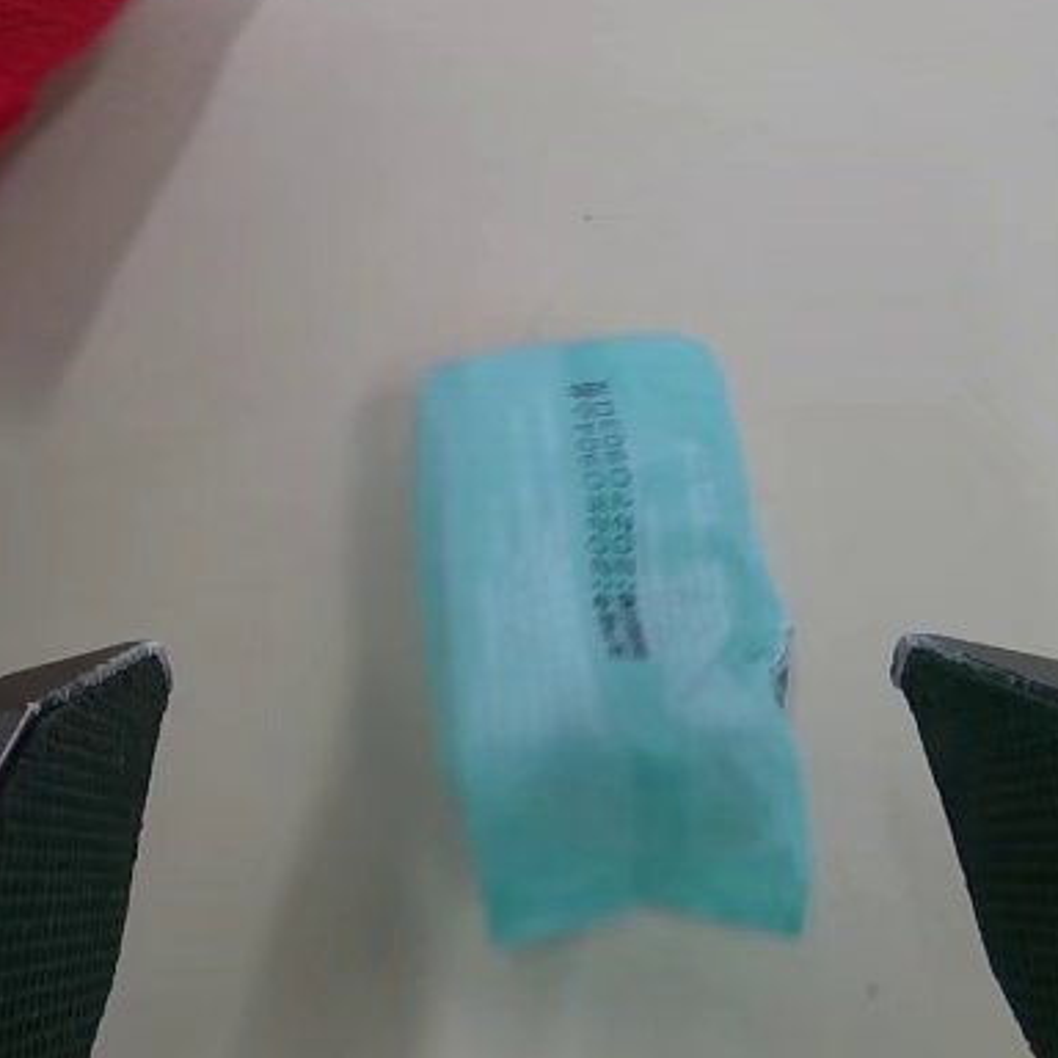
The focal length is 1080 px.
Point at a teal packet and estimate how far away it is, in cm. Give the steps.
Position in the image: (602, 613)
Endpoints: (428, 659), (788, 627)
Span in the image = √((788 − 428)² + (659 − 627)²) = 361 px
Physical span ≈ 4.9 cm
Distance = focal length × physical span / span in the image = 1080 × 4.9 / 361 = 14.7 cm
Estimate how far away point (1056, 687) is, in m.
0.080
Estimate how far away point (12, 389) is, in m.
0.176
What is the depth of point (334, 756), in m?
0.143
